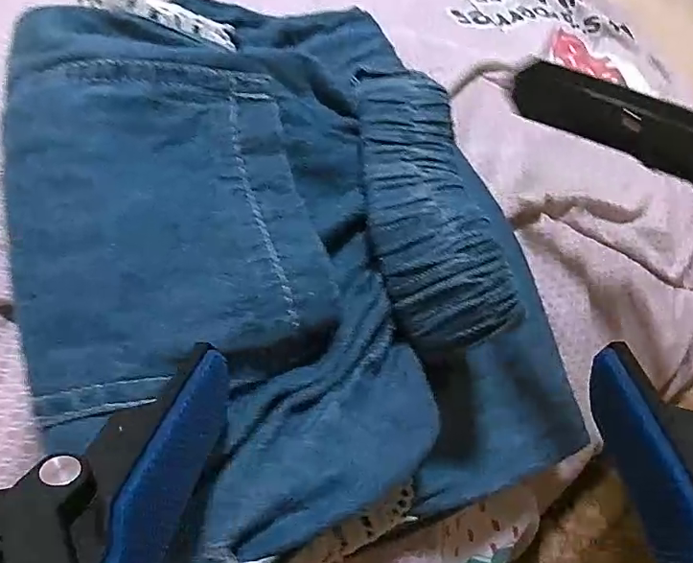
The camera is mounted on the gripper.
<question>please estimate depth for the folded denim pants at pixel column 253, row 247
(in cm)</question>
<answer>about 14.9 cm</answer>
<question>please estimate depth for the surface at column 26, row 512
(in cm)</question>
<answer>about 7.1 cm</answer>
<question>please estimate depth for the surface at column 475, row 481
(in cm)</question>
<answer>about 18.7 cm</answer>
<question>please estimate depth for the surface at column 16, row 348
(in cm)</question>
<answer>about 15.4 cm</answer>
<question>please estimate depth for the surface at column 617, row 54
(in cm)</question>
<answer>about 47.5 cm</answer>
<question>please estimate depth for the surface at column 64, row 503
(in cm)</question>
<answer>about 7.4 cm</answer>
